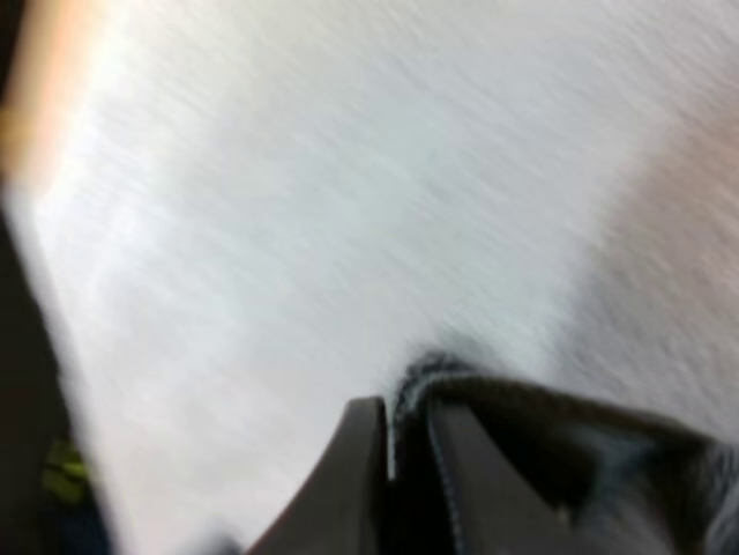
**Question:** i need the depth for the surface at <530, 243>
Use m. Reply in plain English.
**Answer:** Somewhere near 0.20 m.

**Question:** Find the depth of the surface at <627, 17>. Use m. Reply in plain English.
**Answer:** The camera is 0.17 m from the surface at <627, 17>.

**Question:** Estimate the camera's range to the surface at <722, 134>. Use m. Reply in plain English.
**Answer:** It's roughly 0.16 m from the lens.

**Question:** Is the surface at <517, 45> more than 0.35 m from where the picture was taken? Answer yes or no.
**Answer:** No

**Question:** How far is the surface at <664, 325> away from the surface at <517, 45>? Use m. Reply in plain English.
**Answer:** Around 0.08 m.

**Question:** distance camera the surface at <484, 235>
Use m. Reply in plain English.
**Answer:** The camera is 0.21 m from the surface at <484, 235>.

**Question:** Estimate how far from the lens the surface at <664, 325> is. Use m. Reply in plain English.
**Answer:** Close to 0.18 m.

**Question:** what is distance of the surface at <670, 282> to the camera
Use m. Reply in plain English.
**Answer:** Its depth is about 0.17 m.

